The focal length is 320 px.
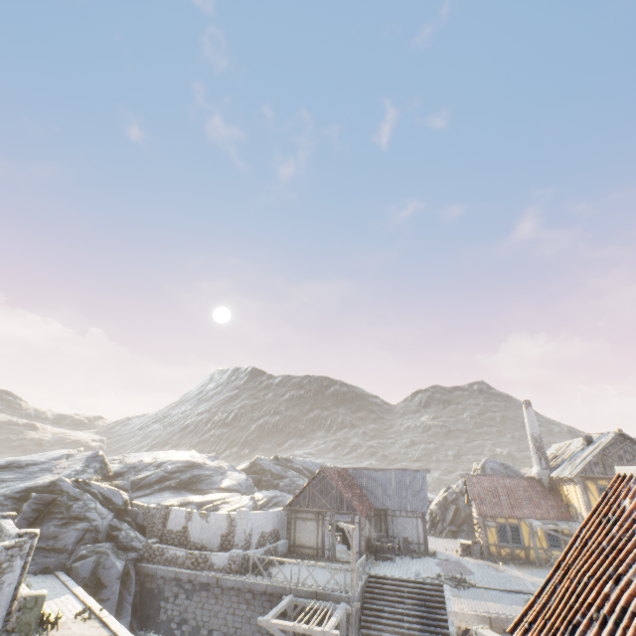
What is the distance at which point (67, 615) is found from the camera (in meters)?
13.1

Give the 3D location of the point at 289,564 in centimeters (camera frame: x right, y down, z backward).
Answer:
(-188, 1636, -2106)

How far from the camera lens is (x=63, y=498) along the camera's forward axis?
806 inches

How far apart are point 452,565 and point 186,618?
17344mm

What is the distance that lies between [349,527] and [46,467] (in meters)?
25.1

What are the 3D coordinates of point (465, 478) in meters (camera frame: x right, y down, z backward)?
(13.04, 14.19, -28.11)

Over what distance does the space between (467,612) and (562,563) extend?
1198 centimetres

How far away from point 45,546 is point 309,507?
1626 centimetres

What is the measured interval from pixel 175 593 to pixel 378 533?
1524 centimetres

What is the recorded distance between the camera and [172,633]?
58.1 feet

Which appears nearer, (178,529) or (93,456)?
(178,529)

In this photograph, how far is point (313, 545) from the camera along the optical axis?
75.5 feet

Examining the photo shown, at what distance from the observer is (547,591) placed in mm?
6328

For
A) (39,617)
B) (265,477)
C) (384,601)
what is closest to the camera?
(39,617)

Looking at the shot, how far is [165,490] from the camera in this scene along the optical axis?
30.1 meters

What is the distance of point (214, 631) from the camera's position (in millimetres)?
17234

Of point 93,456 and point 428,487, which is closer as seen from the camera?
point 93,456

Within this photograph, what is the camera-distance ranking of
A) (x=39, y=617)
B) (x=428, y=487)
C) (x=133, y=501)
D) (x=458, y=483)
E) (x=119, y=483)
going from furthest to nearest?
(x=428, y=487), (x=458, y=483), (x=119, y=483), (x=133, y=501), (x=39, y=617)

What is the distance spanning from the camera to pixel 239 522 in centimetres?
2056

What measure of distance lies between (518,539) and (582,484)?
6471 mm

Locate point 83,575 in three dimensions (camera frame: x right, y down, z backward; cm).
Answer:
(-1299, 1432, -1766)

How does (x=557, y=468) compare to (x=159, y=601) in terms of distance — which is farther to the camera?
(x=557, y=468)

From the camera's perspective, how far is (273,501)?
34000 millimetres
